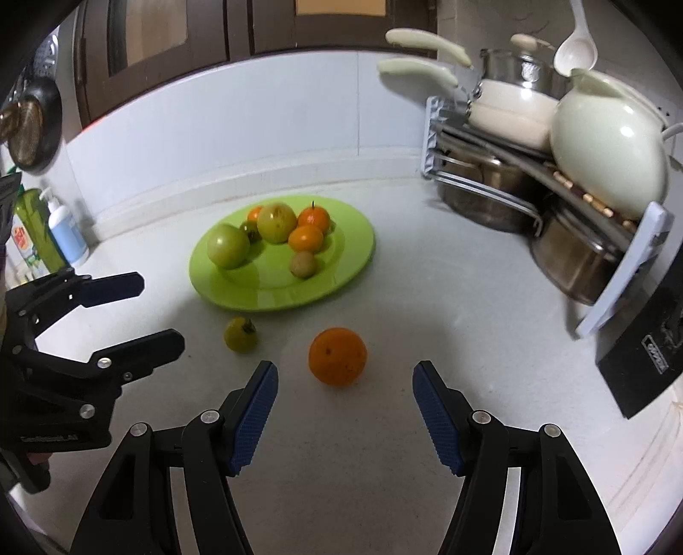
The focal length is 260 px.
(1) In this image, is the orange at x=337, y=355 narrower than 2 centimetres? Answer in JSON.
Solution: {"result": false}
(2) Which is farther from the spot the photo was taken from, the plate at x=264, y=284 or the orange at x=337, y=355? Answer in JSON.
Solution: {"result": "plate"}
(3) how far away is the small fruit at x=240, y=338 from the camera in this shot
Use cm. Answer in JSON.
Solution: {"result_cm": 19.6}
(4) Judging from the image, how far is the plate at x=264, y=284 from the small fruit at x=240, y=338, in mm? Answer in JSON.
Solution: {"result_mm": 79}
